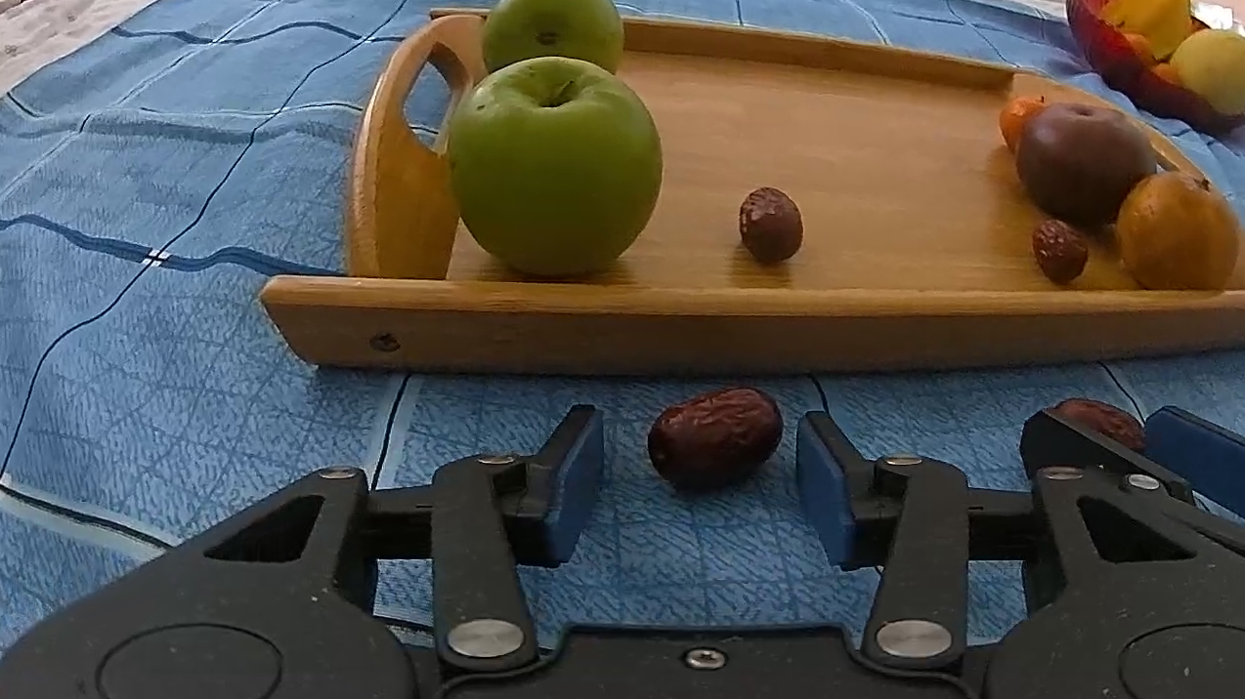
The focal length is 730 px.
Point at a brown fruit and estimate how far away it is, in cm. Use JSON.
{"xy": [715, 439], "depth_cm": 14.9}
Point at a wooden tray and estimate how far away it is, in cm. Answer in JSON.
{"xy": [916, 267], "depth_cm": 24.3}
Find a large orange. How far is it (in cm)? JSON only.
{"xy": [1177, 232], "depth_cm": 22.8}
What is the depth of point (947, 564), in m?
0.07
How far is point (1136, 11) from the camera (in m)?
0.55
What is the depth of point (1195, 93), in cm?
50.1
